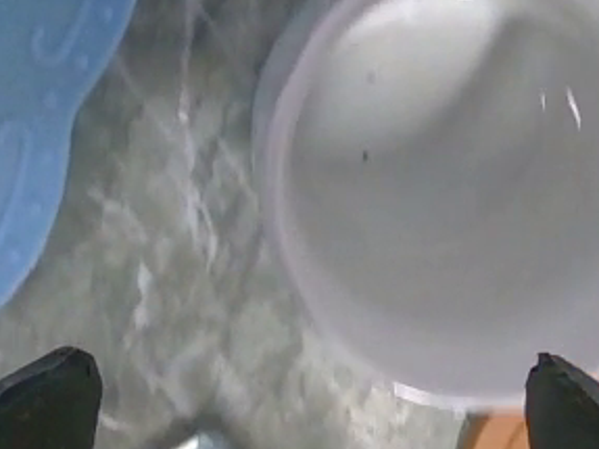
Operator: In the actual world, the glossy white mug at (x=499, y=159) is how far from point (x=324, y=374)? (Unit: millimetres)
Robot: Between the glossy white mug at (x=499, y=159) and point (x=324, y=374), the distance is 81 mm.
Operator: Can you tell how far point (x=147, y=364) is from the camera? (Unit: millimetres)
Robot: The depth of point (x=147, y=364) is 255 mm.
Operator: What's the distance to the scalloped light-blue stand at (x=67, y=5) from the camera position? (Unit: millimetres)
Robot: Along the camera's viewing axis, the scalloped light-blue stand at (x=67, y=5) is 217 mm out.
Operator: From the camera, how far is the glossy white mug at (x=499, y=159)? (Unit: millimetres)
Robot: The distance from the camera to the glossy white mug at (x=499, y=159) comes out to 229 mm.
Operator: Not the pixel distance, the real one: how far is point (x=188, y=51) from the scalloped light-blue stand at (x=67, y=5)? (Unit: millimetres)
Robot: Straight-line distance, point (x=188, y=51) to the scalloped light-blue stand at (x=67, y=5): 32 mm.
